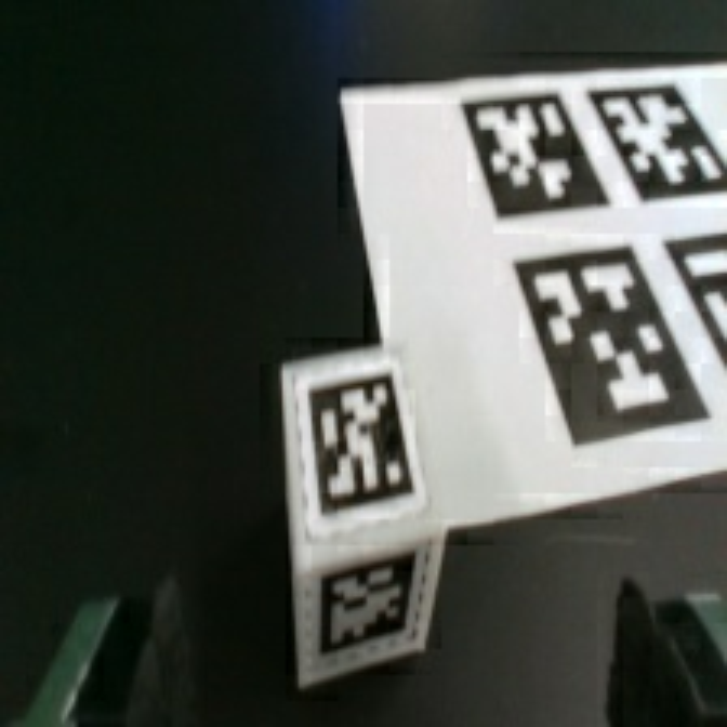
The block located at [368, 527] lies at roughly 0.102 metres from the camera.
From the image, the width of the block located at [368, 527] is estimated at 0.030 metres.
